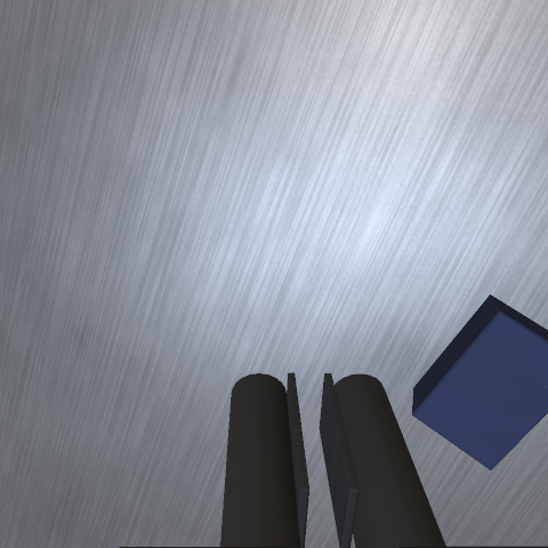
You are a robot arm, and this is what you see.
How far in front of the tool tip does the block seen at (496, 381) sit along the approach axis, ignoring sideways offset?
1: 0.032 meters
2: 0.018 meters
1
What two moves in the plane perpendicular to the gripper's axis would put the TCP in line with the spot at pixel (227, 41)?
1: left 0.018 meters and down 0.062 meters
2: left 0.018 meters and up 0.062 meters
2
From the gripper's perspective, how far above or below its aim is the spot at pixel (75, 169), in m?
up 0.017 meters
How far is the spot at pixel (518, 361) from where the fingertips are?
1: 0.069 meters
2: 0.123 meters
1
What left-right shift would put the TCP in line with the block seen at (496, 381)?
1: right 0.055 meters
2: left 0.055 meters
1
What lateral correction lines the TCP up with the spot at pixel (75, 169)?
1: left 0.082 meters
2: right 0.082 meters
1
